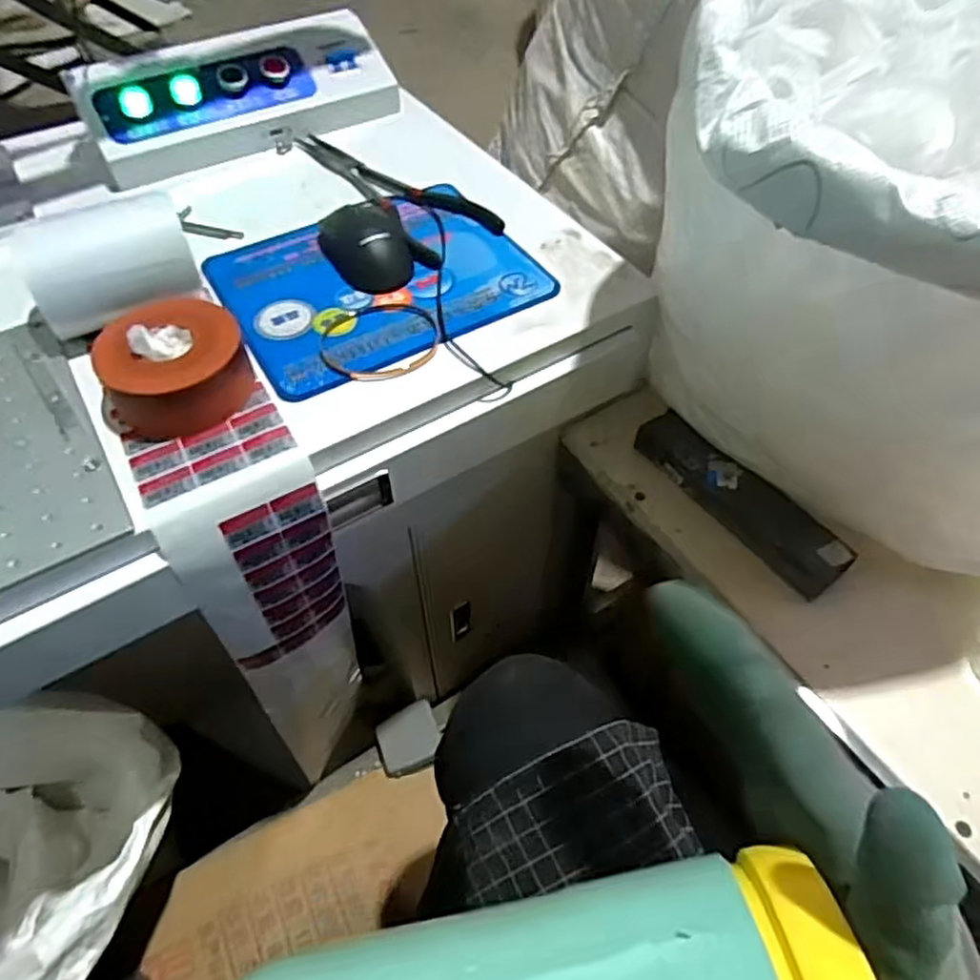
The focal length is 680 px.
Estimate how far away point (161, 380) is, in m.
0.461
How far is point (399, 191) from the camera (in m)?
0.670
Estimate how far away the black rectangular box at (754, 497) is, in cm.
57.8
